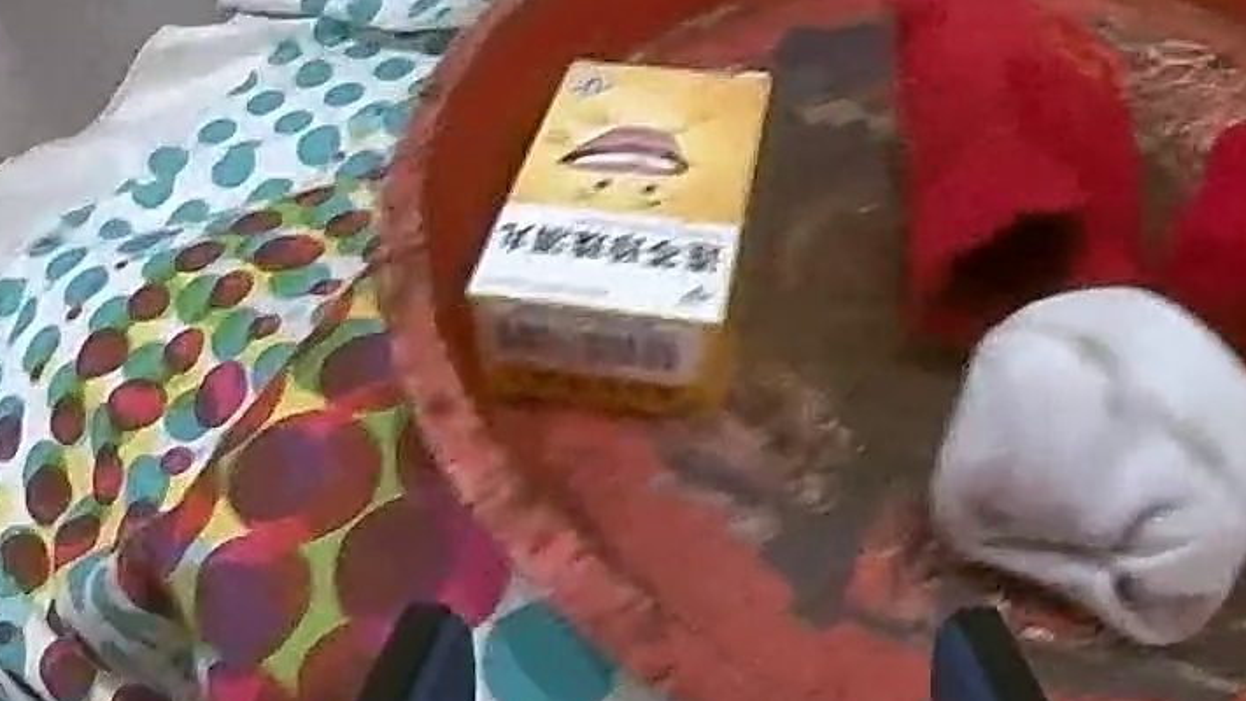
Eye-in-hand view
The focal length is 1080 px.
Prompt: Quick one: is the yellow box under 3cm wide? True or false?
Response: False.

